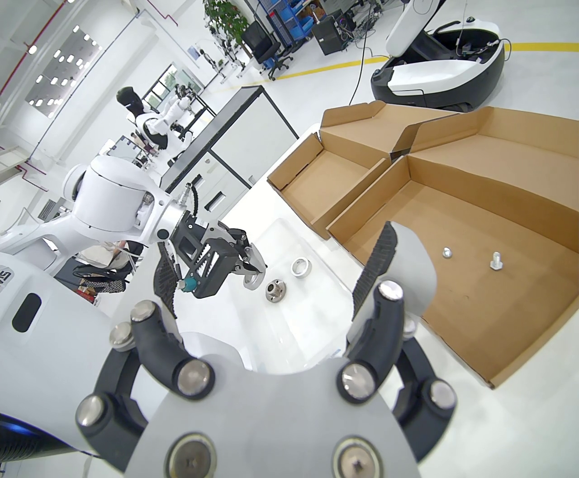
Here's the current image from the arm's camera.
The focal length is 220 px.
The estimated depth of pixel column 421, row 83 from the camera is 117 centimeters.
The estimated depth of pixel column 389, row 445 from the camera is 5 centimeters.
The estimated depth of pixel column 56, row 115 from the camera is 472 centimeters.
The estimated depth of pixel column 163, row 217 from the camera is 29 centimeters.
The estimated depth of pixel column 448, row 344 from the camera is 28 centimeters.
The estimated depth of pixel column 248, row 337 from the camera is 50 centimeters.
